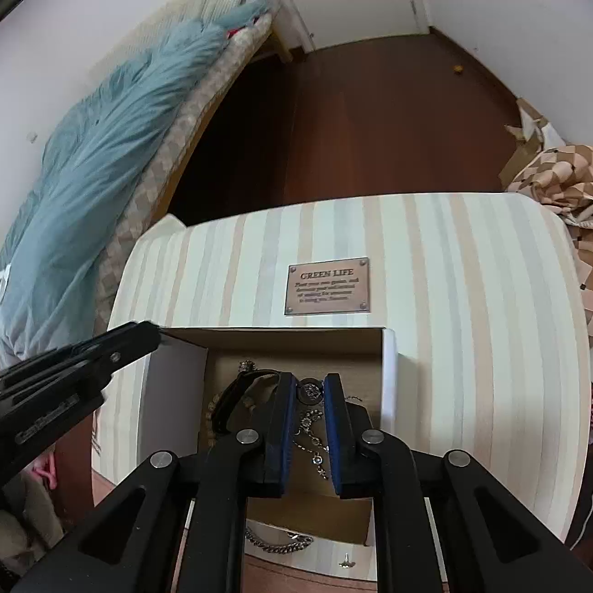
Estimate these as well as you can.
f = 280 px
What's the camera's distance to the brown plaque (m)?
Somewhere near 0.239 meters.
how far away is the white cardboard box from the camera in this shot
Answer in m.
The white cardboard box sits about 0.215 meters away.
How long does the brown plaque measure from end to end (m)?
0.074 meters end to end.
depth from camera for the striped table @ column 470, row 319
Answer in m.
0.189 meters from the camera.
